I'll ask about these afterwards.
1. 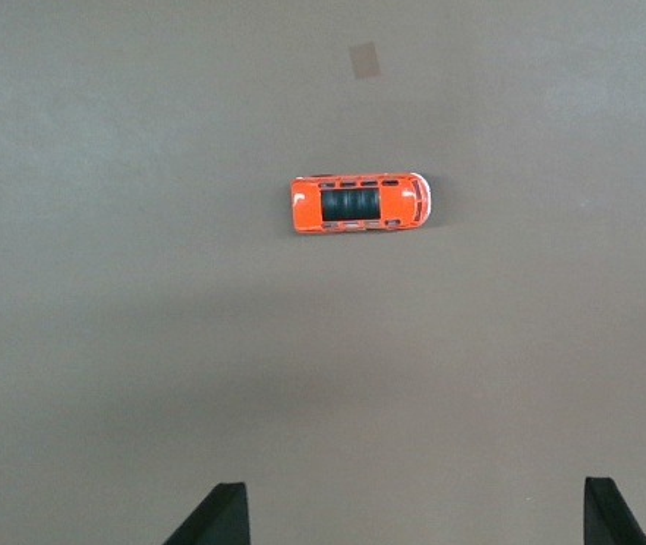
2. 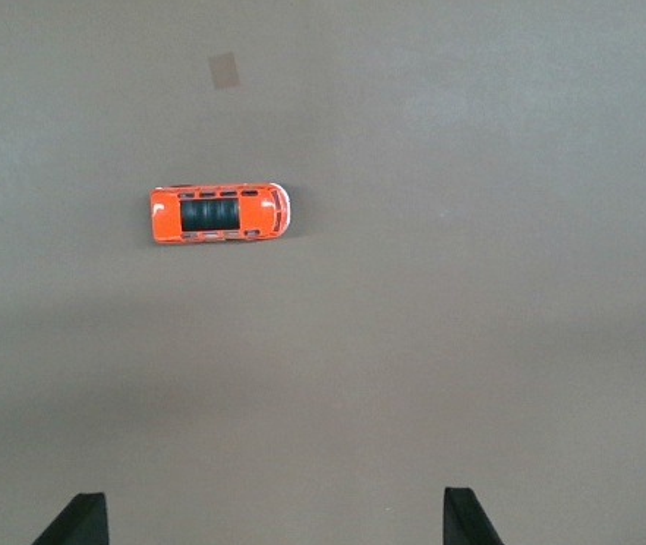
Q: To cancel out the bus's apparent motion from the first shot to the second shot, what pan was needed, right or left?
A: left
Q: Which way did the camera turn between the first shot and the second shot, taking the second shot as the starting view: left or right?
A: left
